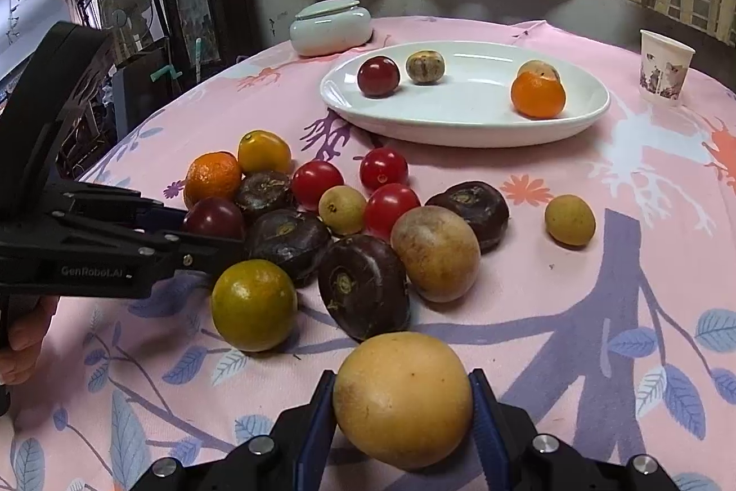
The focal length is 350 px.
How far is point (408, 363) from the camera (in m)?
0.10
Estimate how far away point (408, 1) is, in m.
0.86
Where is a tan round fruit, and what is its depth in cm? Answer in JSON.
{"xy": [403, 400], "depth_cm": 9.3}
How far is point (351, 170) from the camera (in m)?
0.21
